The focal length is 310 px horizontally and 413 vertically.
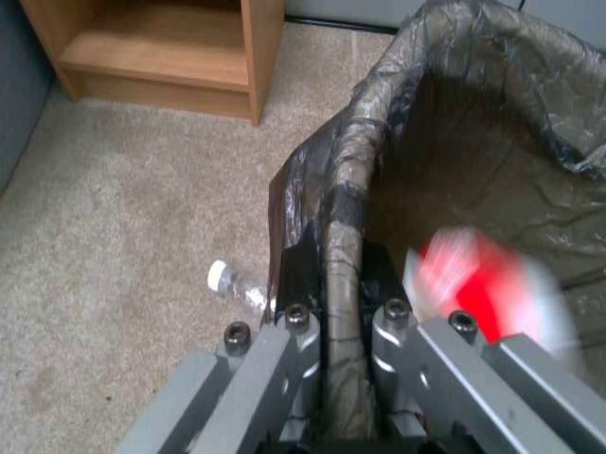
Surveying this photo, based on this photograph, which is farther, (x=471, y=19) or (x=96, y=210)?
(x=96, y=210)

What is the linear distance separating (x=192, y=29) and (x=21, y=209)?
1.222 ft

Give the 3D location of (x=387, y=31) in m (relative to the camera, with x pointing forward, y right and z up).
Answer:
(0.758, 0.201, 0.361)

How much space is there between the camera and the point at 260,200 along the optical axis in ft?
1.665

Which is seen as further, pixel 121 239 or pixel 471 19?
pixel 121 239

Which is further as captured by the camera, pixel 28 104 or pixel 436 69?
pixel 28 104

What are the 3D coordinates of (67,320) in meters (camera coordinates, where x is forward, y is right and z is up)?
(0.409, -0.314, -0.091)

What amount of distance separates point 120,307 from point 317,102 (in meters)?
0.438

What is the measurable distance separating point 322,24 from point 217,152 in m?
0.399

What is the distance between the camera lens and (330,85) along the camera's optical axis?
0.653 metres

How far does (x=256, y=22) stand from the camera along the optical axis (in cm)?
48.6

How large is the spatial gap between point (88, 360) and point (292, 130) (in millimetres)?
413

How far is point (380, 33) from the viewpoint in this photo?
761mm

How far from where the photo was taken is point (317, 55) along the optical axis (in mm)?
702

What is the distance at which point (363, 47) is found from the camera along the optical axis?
0.726 metres

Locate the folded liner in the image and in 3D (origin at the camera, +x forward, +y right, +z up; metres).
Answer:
(343, 190), at (0.121, 0.015, 0.011)

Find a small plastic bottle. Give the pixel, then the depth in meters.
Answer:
(235, 289), 0.414 meters

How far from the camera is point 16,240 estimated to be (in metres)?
0.458

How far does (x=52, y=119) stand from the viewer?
569 millimetres
